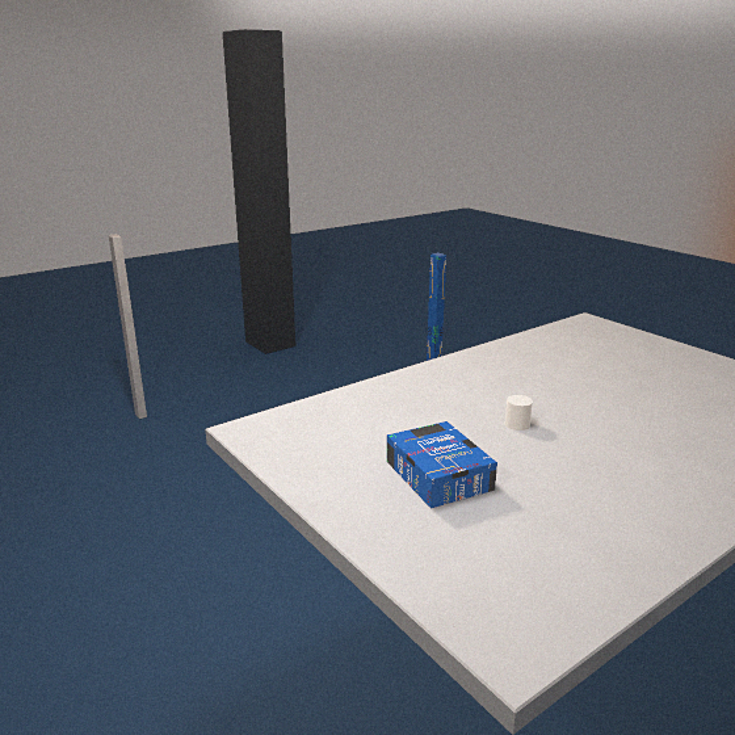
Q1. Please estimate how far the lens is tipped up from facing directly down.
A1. roughly 67 deg

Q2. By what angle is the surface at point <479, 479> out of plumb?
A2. roughly 0 deg

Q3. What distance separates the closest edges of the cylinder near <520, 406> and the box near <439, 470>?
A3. roughly 11.8 cm

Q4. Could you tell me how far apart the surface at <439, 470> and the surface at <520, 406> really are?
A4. roughly 22.9 cm

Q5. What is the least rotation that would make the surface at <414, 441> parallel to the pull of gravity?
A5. roughly 90 deg

